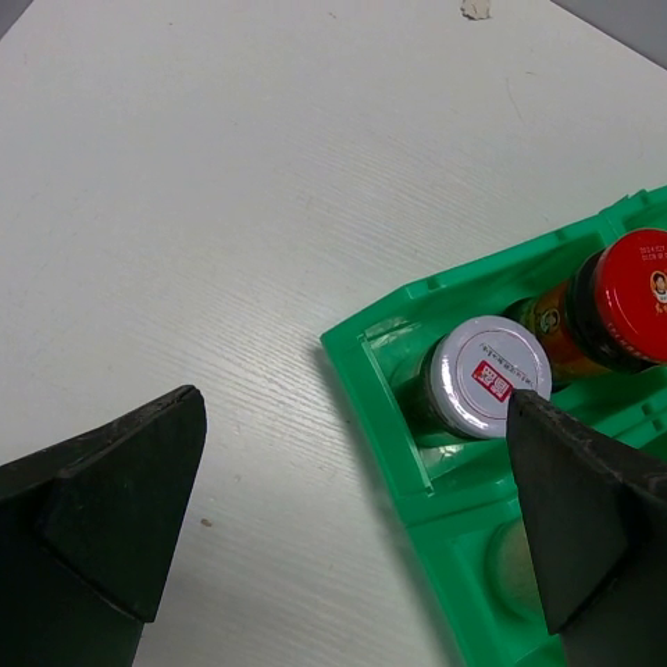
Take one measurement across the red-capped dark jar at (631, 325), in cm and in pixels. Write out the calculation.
Real size ~ 6.1 cm
Opposite edges: (588, 259), (656, 364)
Size in the image = sqrt((656 - 588)**2 + (364 - 259)**2) = 125 px
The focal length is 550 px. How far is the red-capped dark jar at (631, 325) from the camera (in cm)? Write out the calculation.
Depth = focal length * real size / size in the image = 550 * 6.1 / 125 = 26.8 cm
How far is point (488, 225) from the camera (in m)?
0.40
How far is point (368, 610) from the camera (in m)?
0.32
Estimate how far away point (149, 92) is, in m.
0.36
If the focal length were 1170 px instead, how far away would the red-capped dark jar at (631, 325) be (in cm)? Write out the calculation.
Depth = focal length * real size / size in the image = 1170 * 6.1 / 125 = 57.1 cm
